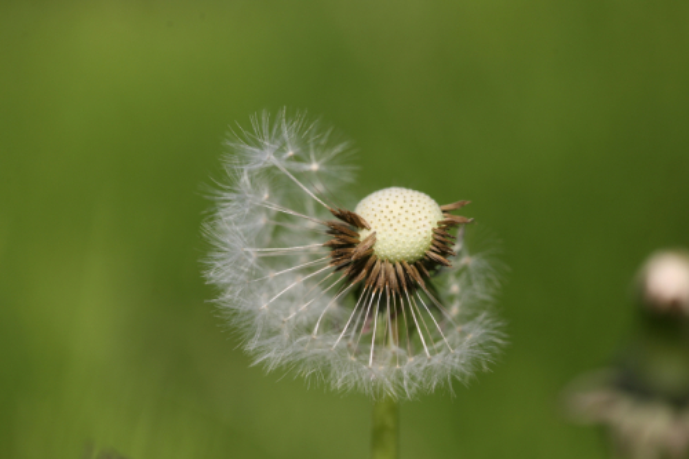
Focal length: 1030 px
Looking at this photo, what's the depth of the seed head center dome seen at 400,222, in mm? around 134 mm
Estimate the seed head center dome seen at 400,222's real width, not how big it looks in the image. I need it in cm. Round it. around 1 cm
